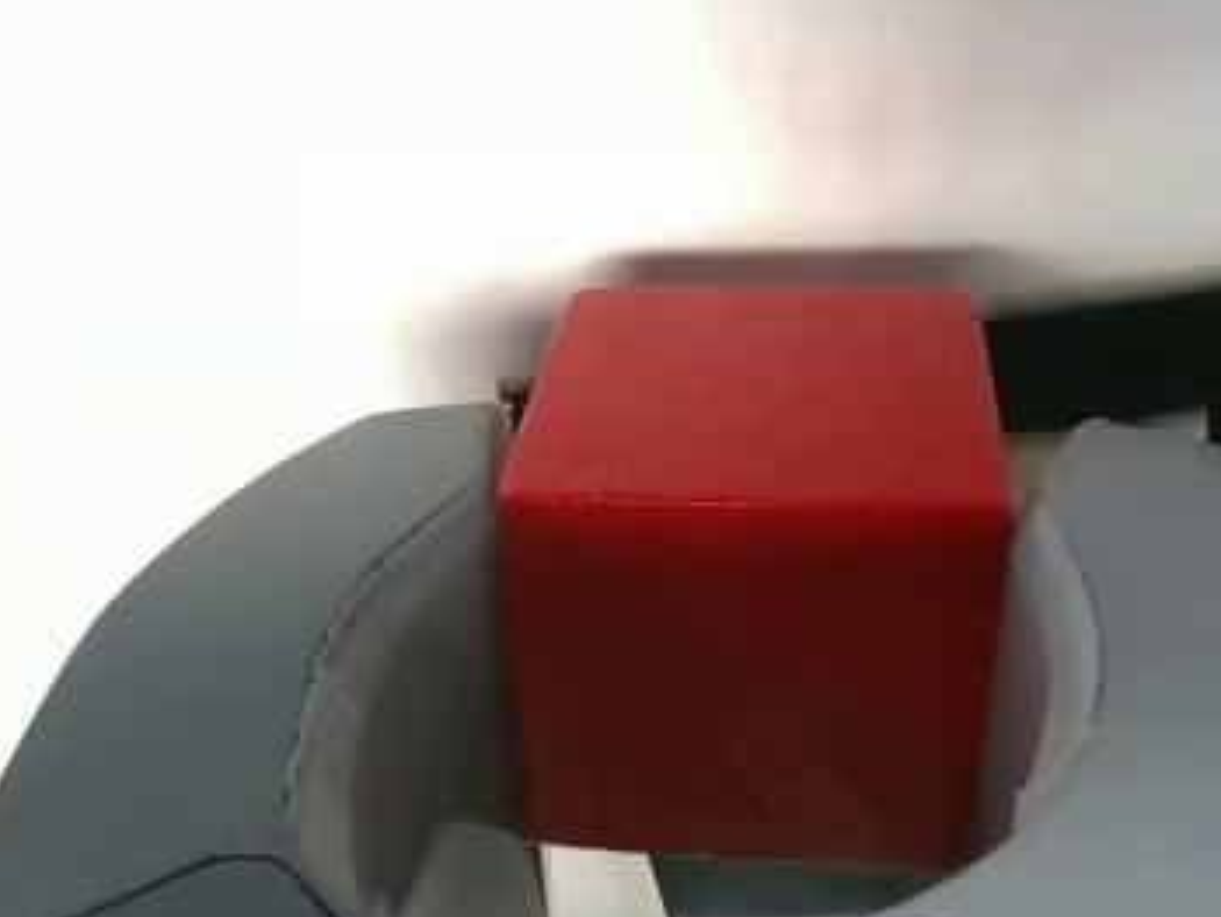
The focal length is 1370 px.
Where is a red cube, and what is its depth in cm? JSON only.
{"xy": [751, 482], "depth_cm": 10.6}
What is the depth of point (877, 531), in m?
0.103
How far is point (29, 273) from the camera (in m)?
0.166
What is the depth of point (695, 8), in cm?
13.4
